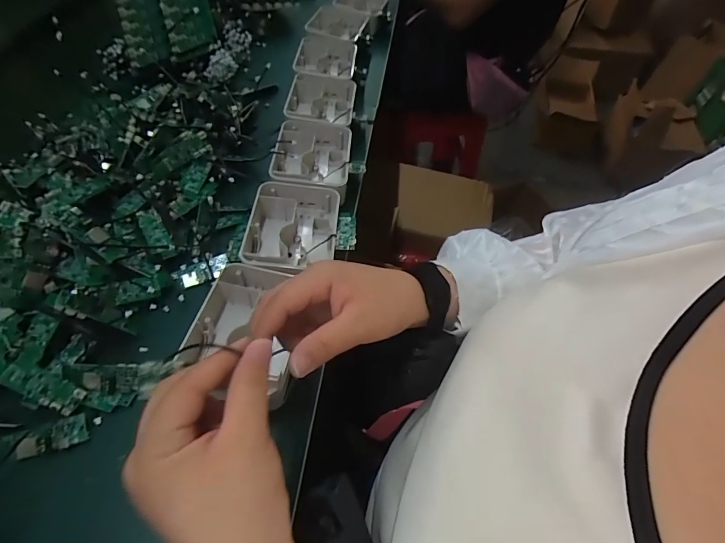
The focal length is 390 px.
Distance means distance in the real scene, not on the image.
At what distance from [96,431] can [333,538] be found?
9.62 inches

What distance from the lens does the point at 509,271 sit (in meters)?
0.353

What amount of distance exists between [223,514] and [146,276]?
0.284 metres

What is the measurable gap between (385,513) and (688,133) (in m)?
2.058

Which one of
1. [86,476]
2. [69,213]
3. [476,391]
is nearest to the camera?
[476,391]

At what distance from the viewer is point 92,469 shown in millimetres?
325

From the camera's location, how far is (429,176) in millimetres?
1036

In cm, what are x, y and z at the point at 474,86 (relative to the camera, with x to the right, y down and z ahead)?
(29.6, -48.8, 102.4)

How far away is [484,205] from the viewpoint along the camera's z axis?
106.2cm

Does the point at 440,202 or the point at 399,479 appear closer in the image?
the point at 399,479

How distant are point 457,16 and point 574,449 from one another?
1.080 metres

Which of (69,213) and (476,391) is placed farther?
(69,213)

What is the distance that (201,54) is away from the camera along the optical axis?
2.012ft

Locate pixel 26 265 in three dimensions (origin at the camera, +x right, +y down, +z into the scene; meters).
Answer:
(-0.294, -0.005, 0.340)

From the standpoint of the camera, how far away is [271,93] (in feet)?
2.112

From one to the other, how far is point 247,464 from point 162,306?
10.23 inches

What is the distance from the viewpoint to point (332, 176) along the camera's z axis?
55.5 centimetres

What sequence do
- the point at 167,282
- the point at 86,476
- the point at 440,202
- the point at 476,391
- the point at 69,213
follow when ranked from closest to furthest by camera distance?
the point at 476,391 → the point at 86,476 → the point at 69,213 → the point at 167,282 → the point at 440,202

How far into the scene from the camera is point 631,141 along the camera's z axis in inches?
61.54

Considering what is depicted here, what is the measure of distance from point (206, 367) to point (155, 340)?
0.212 meters

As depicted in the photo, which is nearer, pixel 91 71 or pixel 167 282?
pixel 167 282

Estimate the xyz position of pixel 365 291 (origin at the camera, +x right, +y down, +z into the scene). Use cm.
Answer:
(0.2, 1.5, 29.0)

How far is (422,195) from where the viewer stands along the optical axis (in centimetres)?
106.1
